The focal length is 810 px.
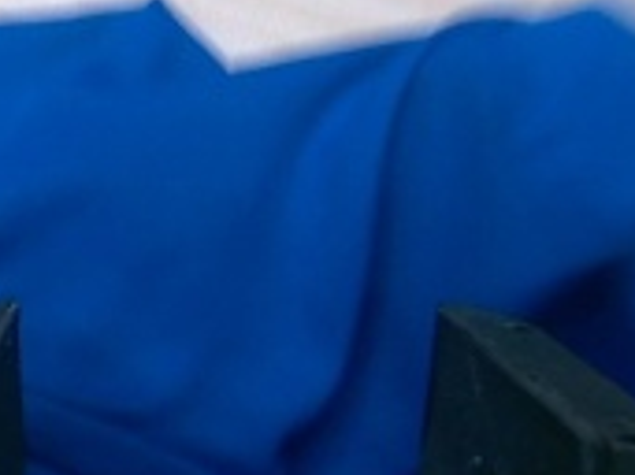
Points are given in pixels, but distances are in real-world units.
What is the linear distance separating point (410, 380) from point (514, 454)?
56mm

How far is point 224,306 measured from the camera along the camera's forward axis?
0.477 feet

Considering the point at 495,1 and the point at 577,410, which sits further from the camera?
the point at 495,1

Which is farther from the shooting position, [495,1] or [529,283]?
[495,1]

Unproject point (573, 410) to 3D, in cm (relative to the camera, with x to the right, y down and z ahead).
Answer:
(2.2, 1.6, 7.7)

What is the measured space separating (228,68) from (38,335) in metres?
0.071

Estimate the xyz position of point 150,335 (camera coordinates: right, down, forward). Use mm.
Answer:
(-30, 17, 141)

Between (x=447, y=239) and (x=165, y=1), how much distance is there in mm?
84

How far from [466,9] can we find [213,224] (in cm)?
7.6

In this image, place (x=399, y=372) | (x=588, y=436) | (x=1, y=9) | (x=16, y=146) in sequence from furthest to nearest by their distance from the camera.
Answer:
(x=1, y=9) > (x=16, y=146) > (x=399, y=372) > (x=588, y=436)

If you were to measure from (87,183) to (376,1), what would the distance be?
0.077 metres

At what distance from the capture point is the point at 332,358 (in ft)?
0.452

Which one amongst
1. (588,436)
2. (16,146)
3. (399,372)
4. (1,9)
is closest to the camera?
(588,436)

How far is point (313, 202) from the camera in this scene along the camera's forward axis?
0.159 meters

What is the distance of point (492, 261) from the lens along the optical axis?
0.494 ft

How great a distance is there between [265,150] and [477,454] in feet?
0.296

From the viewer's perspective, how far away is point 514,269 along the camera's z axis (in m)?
0.149

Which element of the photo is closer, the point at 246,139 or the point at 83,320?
the point at 83,320

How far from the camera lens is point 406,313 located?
0.479 ft

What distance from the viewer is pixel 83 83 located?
17.0cm

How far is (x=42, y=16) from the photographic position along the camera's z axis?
0.179 metres

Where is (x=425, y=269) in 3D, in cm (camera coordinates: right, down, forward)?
(1.8, 0.6, 15.1)

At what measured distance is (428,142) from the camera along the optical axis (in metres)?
0.163
